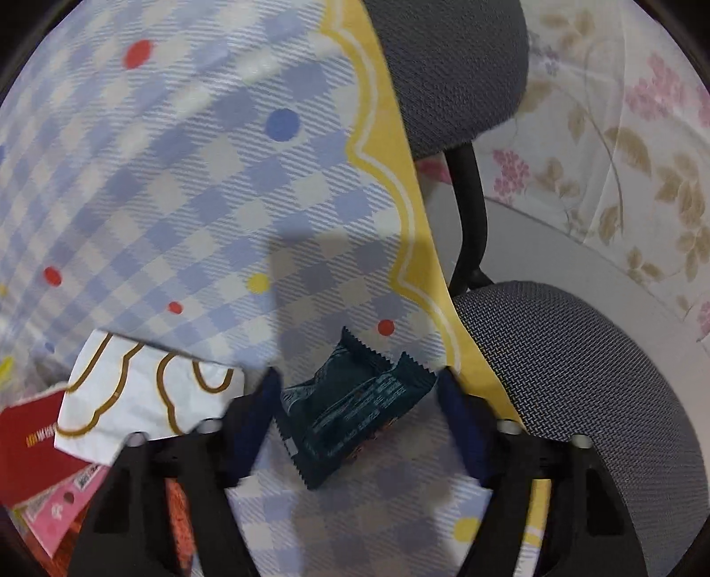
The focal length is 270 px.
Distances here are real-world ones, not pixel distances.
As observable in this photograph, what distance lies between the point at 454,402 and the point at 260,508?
4.37 inches

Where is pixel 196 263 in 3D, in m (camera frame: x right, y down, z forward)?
(-0.083, -0.020, 0.122)

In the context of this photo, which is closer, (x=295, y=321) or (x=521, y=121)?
(x=295, y=321)

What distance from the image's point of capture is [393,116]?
0.335ft

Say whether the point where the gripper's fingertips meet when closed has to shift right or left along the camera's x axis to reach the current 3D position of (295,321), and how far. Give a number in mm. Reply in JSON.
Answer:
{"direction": "left", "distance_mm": 37}

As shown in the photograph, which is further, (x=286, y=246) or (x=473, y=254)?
(x=473, y=254)

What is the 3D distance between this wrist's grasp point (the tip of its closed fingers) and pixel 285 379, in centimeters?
5.0

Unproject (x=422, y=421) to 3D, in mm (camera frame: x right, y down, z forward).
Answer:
(31, 58, 122)

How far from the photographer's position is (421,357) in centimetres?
14.4

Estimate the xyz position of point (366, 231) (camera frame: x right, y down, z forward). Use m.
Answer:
(0.004, -0.036, 0.136)

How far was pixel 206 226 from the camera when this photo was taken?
112 mm

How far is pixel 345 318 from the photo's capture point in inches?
6.11

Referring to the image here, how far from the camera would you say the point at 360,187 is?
0.122 m

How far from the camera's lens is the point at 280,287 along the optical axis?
0.144 meters

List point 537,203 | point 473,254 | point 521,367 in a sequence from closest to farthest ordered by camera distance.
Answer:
point 521,367, point 473,254, point 537,203

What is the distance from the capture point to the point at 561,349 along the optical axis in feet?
0.395

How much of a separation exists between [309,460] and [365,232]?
116mm

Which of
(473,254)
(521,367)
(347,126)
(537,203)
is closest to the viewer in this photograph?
(347,126)

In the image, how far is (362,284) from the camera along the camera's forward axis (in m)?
0.150

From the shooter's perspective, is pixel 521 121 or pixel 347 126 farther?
pixel 521 121

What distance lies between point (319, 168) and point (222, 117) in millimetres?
50

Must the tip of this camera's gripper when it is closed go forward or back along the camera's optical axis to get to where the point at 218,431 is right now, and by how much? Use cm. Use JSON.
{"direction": "back", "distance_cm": 5.7}

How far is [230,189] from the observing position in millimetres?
105

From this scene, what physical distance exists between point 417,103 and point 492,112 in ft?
0.157

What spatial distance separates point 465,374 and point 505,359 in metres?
0.024

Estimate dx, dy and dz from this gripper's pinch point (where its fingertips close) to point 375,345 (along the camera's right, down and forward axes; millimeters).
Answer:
(9, -12, 24)
